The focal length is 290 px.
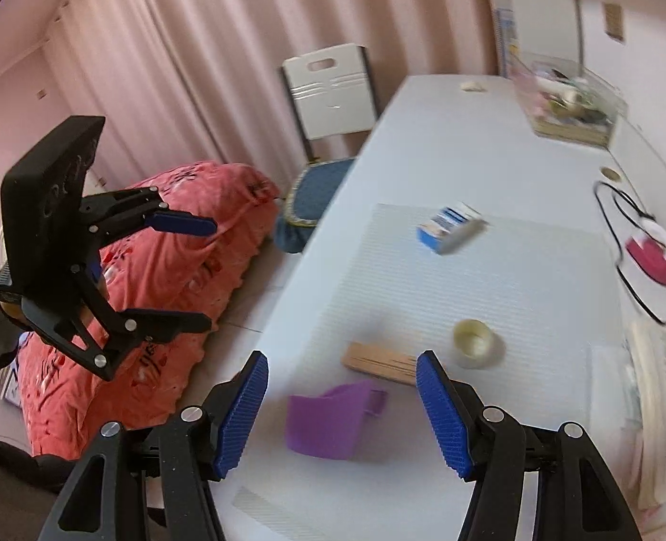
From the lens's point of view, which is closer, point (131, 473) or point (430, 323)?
point (131, 473)

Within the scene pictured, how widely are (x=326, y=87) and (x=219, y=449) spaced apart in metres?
1.22

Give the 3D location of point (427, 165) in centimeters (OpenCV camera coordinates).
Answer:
(16.6, -18.8, 48.2)

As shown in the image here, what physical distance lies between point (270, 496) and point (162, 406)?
105.6 cm

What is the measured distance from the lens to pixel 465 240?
0.35 metres

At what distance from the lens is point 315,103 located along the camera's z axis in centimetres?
106.1

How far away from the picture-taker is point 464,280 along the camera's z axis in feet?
1.02

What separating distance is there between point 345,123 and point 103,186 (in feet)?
8.51

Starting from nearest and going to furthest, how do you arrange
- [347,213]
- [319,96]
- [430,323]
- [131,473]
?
[131,473]
[430,323]
[347,213]
[319,96]

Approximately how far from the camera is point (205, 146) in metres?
1.54

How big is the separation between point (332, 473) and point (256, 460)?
0.08 meters

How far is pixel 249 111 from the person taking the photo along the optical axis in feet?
4.61

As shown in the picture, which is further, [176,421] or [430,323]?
[430,323]

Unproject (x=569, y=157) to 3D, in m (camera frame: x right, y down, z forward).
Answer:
(0.463, -0.230, 0.407)

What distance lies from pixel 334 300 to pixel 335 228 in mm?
131

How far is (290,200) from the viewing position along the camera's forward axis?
3.530ft

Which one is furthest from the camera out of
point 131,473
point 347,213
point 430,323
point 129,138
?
point 129,138

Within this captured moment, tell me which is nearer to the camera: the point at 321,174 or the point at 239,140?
the point at 321,174

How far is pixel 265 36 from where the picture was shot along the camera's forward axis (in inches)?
40.64

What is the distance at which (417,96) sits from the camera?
0.75 m

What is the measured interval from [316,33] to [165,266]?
115.4cm

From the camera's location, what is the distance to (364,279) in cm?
35.4

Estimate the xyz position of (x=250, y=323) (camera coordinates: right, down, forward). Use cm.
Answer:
(-37.4, 23.9, 128.3)
